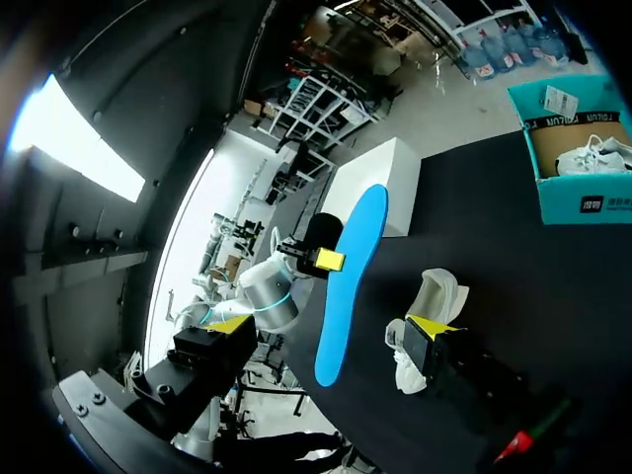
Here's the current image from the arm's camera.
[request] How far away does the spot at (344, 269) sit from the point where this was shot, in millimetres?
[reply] Looks like 251 mm.
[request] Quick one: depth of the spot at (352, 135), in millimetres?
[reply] Estimated at 3725 mm.
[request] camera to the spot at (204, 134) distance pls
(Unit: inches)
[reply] That's 149.8 in.
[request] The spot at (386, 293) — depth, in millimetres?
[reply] Roughly 593 mm.
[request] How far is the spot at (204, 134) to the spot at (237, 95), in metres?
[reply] I get 1.219 m.
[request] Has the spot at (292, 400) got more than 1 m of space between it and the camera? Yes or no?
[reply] yes
